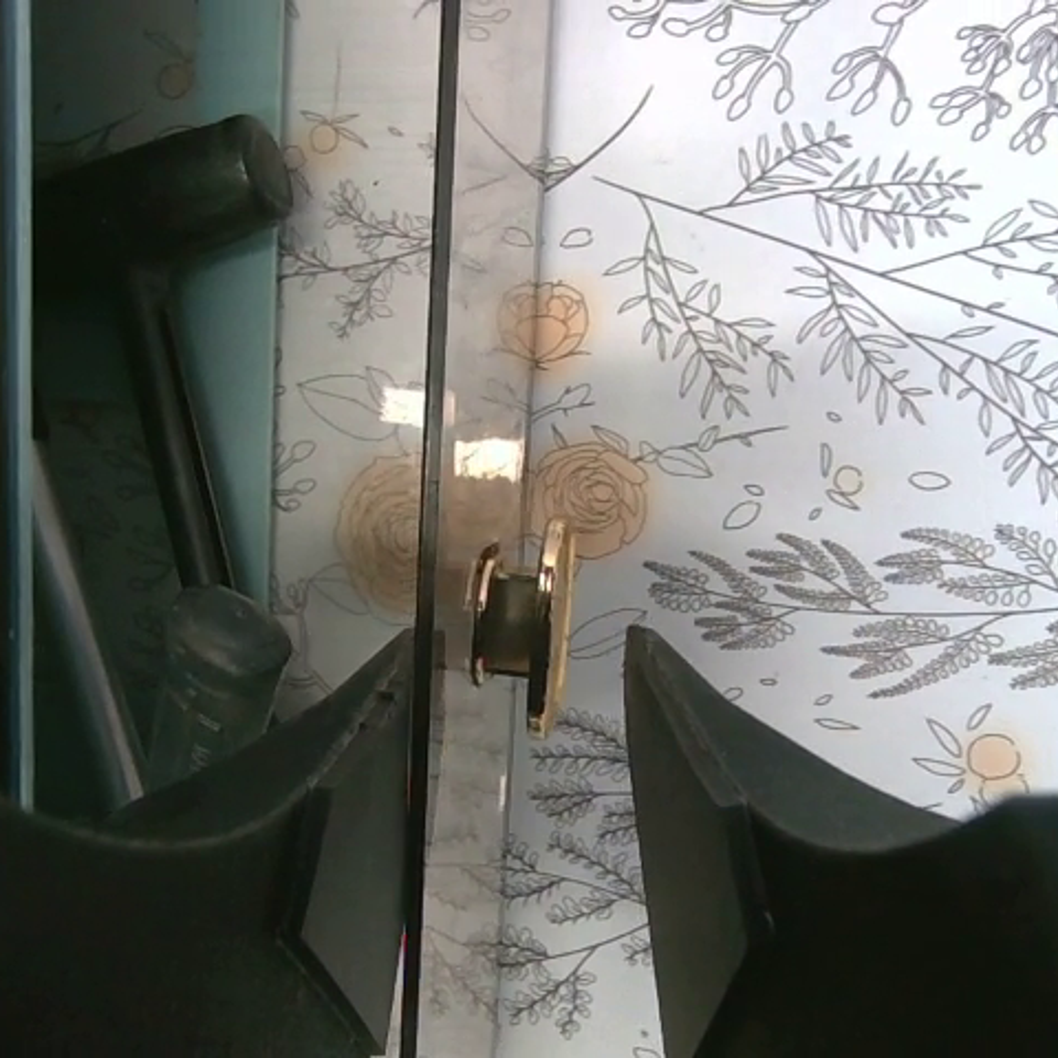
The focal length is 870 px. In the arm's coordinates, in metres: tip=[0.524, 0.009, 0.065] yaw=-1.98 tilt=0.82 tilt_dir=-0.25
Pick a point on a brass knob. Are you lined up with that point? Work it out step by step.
Brass knob: pixel (519, 605)
Where the gripper would land if lowered vertically: (528, 650)
Error right in the image ≈ -0.001 m
Error up in the image ≈ 0.008 m
Image right, in the arm's axes = (cos(yaw), sin(yaw)) = (cos(-1.98), sin(-1.98)) = (-0.398, -0.917)
Image up, in the arm's axes = (-sin(yaw), cos(yaw)) = (0.917, -0.398)
Move = error right * image right + error up * image up = -0.001 * (-0.398, -0.917) + 0.008 * (0.917, -0.398) = (0.008, -0.002) m
New position = tip + move = (0.524, 0.009) + (0.008, -0.002) = (0.532, 0.007) m
Distance to move = sqrt(0.008^2 + (-0.002)^2) = 0.008 m
Lined up (within 0.02 m)? 0.008 < 0.02, so yes
